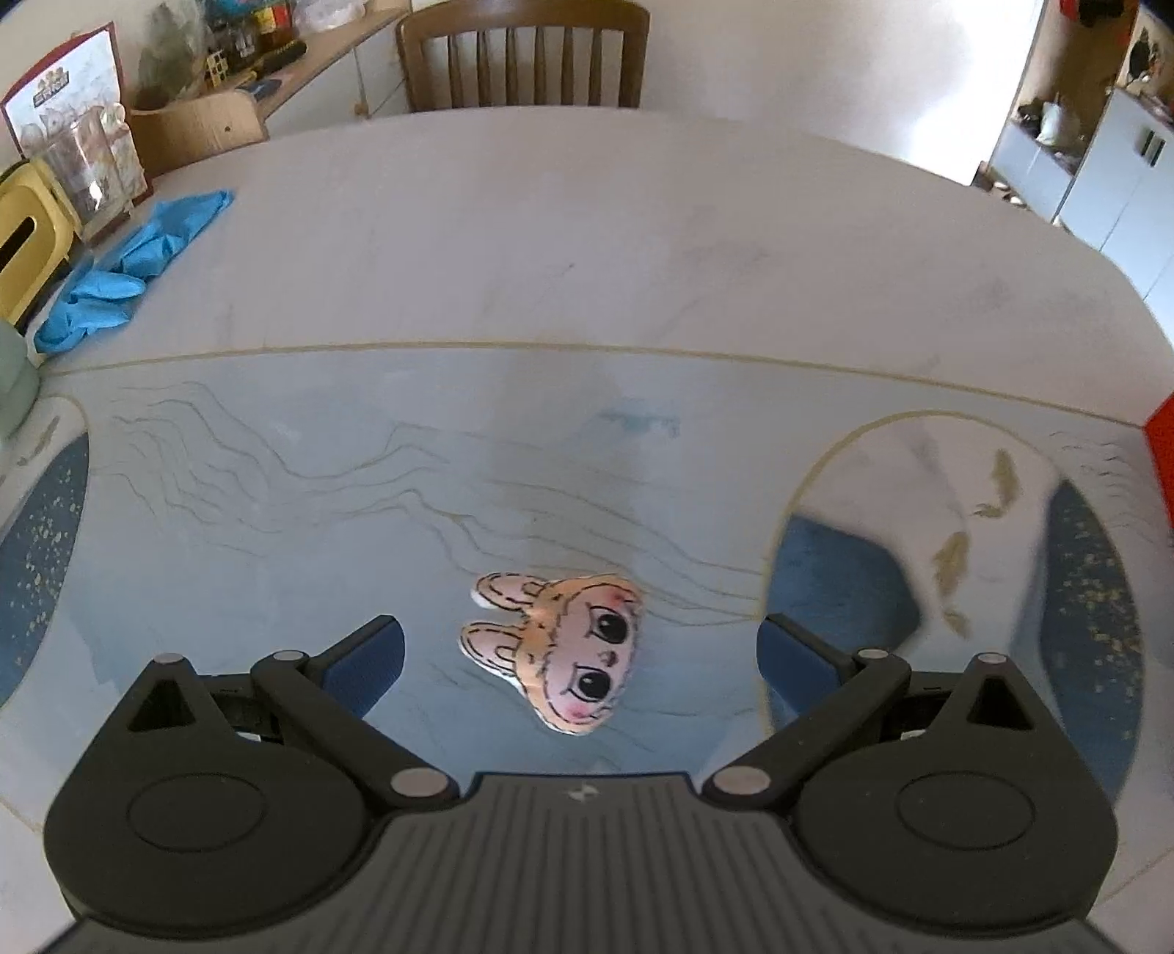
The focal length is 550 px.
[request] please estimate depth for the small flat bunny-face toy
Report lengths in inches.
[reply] about 6.3 in
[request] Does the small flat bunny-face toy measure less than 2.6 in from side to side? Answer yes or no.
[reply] yes
